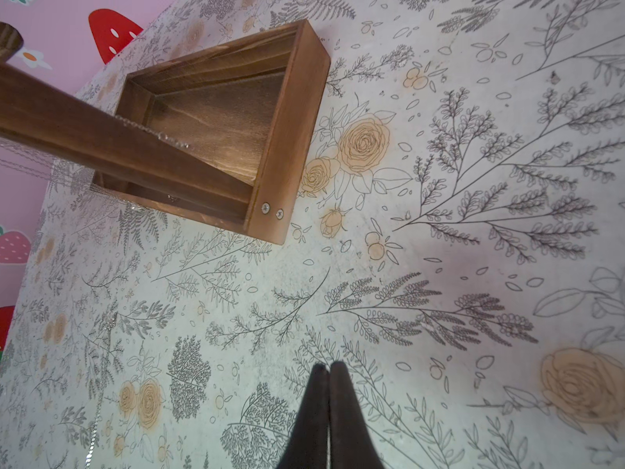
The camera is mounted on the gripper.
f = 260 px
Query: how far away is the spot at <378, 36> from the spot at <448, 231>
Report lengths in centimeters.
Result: Roughly 15 centimeters.
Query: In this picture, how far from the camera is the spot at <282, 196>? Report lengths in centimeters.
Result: Roughly 20 centimeters.
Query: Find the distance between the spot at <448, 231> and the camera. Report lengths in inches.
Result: Roughly 6 inches.
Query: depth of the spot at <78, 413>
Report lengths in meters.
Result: Roughly 0.33 meters.
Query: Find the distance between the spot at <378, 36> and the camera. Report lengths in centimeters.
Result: Roughly 20 centimeters.
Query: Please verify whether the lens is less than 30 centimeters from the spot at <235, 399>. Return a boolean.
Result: True
